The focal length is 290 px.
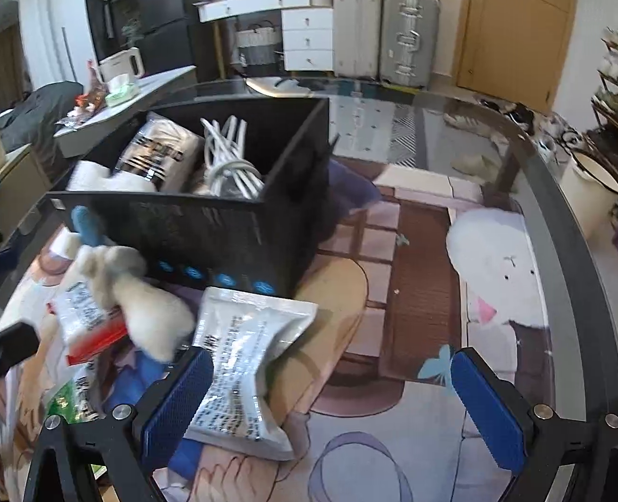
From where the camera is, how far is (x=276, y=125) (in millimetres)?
197

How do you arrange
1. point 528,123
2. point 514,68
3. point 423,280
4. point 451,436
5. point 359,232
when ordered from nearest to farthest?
point 451,436 → point 423,280 → point 359,232 → point 528,123 → point 514,68

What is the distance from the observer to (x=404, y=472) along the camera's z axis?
0.315ft

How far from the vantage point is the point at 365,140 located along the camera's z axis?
30.0 cm

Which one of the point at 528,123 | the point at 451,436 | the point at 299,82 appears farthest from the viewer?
the point at 528,123

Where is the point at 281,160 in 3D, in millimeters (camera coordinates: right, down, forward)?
(-12, -39, 121)

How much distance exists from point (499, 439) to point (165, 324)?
0.15 meters

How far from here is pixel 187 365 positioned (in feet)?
0.29

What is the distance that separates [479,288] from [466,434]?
92 millimetres

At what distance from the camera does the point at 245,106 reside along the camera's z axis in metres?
0.19

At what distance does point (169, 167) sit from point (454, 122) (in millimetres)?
381

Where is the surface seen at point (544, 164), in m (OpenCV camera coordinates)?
(0.304, -0.122, 0.277)

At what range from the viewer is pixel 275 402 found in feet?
0.41

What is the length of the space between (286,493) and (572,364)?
18.2cm

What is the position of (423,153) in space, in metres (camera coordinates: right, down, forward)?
(0.118, -0.104, 0.277)

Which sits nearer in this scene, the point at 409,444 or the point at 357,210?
the point at 409,444

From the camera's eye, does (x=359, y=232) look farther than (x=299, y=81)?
No

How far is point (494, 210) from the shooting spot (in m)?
0.21

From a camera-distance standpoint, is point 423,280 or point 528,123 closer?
point 423,280

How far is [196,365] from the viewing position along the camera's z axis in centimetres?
9.3

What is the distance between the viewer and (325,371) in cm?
13.3

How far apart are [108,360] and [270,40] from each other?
218.5cm

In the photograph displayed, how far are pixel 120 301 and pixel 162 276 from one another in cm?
4.1
